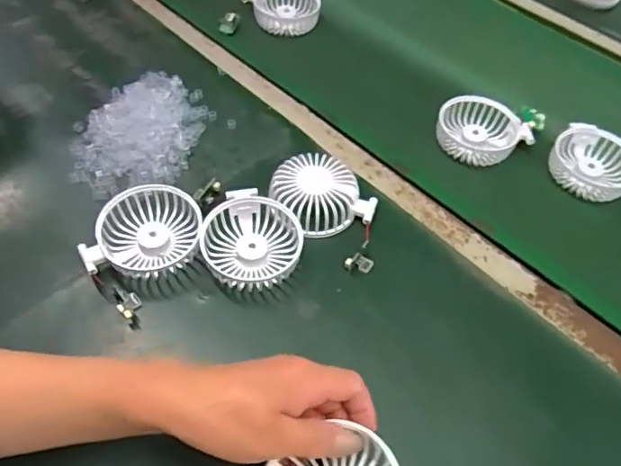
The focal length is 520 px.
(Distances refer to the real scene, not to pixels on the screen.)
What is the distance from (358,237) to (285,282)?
3.46 inches

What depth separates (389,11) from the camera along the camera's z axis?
0.818m

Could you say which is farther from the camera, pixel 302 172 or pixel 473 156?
pixel 473 156

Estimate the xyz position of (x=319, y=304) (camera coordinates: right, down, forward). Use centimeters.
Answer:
(0.8, 6.4, 46.3)

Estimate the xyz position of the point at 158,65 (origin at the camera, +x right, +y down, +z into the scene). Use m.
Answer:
(-0.186, -0.206, 0.635)

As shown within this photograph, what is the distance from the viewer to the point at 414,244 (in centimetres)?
50.0

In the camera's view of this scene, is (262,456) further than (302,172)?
No

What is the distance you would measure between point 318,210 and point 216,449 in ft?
0.820

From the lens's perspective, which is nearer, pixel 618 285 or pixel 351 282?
pixel 351 282

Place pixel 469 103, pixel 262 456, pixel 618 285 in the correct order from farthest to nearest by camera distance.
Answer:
1. pixel 469 103
2. pixel 618 285
3. pixel 262 456

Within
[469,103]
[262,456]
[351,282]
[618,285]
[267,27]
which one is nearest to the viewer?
[262,456]

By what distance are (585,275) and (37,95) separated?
0.642 m

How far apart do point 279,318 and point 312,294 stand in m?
0.037

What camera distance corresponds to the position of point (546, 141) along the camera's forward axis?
598 millimetres

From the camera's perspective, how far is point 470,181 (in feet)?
1.905

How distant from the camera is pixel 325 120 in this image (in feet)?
1.961

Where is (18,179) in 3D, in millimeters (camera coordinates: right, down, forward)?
(-332, -61, 588)

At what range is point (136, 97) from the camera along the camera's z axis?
57.9 centimetres

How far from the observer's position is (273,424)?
30.8cm

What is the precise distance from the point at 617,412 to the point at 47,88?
663 millimetres

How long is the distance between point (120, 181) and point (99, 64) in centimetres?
20.4

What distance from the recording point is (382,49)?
726 mm

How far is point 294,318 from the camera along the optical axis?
0.456 metres
